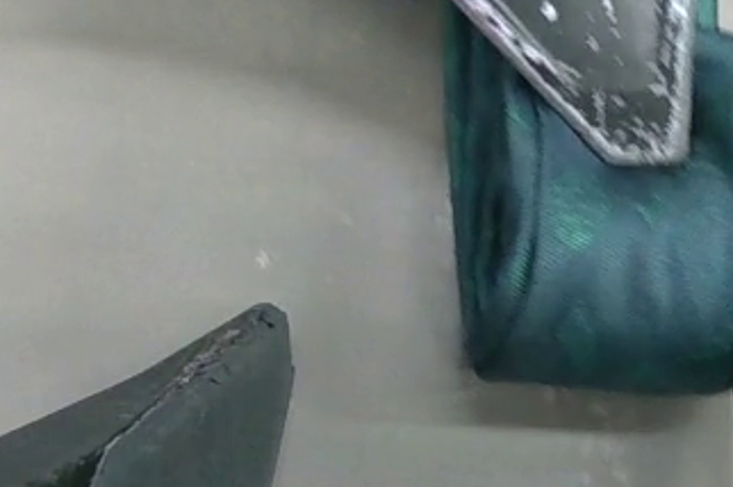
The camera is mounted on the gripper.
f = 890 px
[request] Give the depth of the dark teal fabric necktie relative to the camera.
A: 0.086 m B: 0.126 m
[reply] B
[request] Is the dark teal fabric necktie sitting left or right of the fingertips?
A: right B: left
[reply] A
